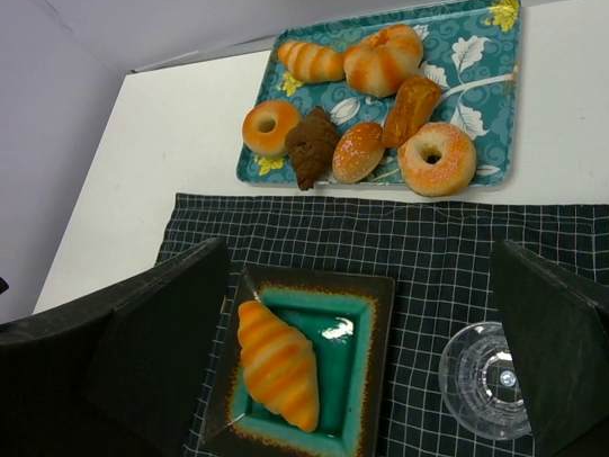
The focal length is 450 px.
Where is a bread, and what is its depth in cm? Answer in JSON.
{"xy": [277, 364], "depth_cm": 45.0}
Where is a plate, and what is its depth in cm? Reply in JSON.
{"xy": [383, 346], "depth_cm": 44.5}
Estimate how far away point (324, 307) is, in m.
0.50
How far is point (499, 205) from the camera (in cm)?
46.8
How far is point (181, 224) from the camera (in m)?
0.66
